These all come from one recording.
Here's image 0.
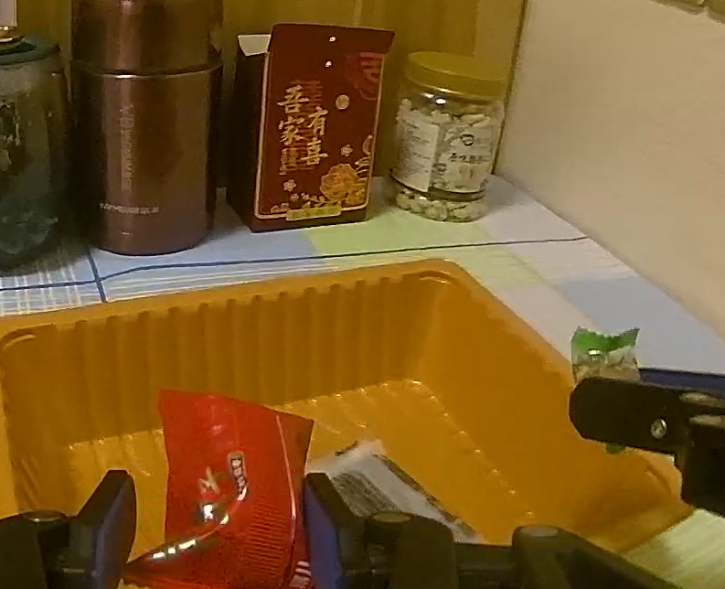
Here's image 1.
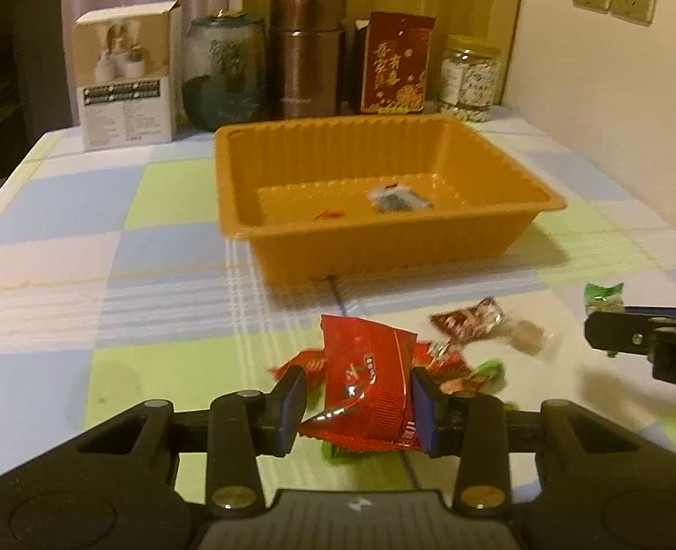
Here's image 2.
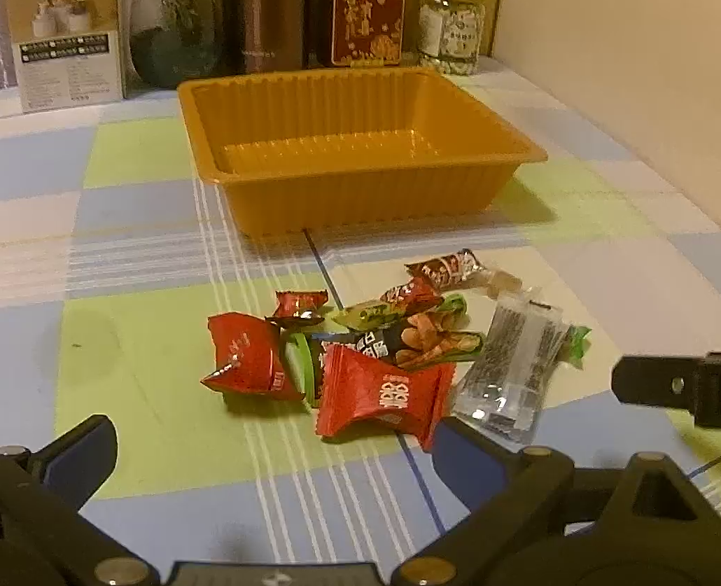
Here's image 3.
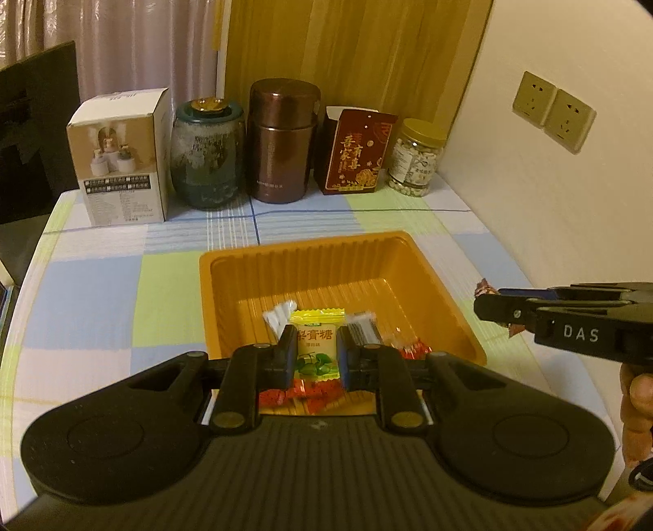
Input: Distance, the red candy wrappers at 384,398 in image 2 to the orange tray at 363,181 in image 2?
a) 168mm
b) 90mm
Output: a
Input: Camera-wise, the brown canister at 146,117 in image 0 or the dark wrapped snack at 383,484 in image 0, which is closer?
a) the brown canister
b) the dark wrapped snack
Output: b
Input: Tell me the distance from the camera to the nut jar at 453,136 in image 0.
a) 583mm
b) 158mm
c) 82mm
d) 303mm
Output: a
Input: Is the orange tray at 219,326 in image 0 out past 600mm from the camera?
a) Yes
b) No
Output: b
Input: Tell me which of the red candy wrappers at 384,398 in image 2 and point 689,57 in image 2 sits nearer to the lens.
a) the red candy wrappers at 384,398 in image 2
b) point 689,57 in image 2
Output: a
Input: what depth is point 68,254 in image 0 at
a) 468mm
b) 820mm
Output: a
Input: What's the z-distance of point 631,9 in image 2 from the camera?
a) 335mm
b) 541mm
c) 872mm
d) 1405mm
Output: b
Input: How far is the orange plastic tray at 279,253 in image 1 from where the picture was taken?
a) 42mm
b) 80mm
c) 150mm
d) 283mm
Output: d
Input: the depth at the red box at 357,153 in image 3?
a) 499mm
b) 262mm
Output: a
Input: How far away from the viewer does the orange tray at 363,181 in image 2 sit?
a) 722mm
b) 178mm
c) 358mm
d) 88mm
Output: c
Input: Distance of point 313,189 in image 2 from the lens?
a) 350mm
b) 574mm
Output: a
